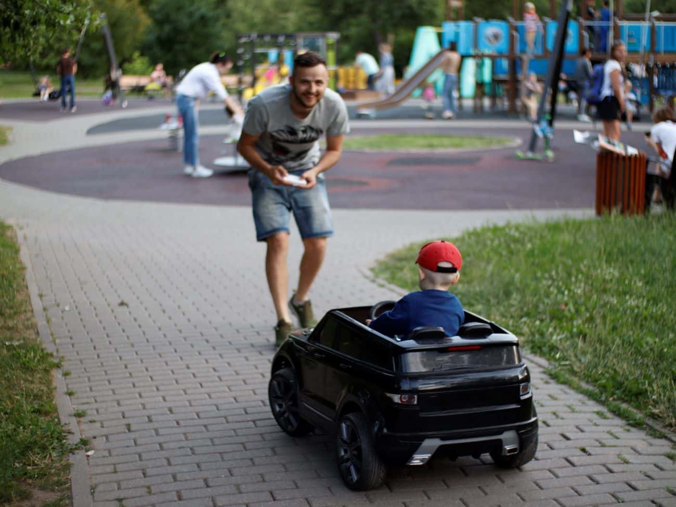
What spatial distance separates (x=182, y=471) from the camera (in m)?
4.60

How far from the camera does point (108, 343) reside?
6895 mm

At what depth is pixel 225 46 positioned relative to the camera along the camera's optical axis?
176ft

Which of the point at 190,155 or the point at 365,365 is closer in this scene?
the point at 365,365

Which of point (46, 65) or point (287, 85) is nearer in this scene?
point (287, 85)

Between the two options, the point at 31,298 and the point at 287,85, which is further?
the point at 31,298

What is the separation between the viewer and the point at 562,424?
530 cm

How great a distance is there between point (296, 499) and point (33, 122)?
25545mm

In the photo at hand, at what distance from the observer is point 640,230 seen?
9.36 m

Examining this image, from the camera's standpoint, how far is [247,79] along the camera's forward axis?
4606 cm

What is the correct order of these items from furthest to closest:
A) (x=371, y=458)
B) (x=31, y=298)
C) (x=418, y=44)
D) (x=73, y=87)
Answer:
(x=418, y=44), (x=73, y=87), (x=31, y=298), (x=371, y=458)

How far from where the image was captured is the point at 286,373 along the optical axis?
16.9ft

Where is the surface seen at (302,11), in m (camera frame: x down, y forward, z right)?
(-16.03, 63.50, -2.36)

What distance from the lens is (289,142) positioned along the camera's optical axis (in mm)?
6594

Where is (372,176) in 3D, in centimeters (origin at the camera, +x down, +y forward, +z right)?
(-139, 1716, 62)

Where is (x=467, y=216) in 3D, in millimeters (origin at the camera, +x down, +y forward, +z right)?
(-496, 12688, 1711)

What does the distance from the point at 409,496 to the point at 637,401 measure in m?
1.97

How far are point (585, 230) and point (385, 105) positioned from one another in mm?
21642

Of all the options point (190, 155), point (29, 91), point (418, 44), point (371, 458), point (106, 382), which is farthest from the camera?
point (418, 44)

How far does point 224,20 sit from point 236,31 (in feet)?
18.9

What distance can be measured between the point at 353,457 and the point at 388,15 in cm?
5610

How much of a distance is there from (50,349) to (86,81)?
45.8m

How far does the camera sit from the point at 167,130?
76.6ft
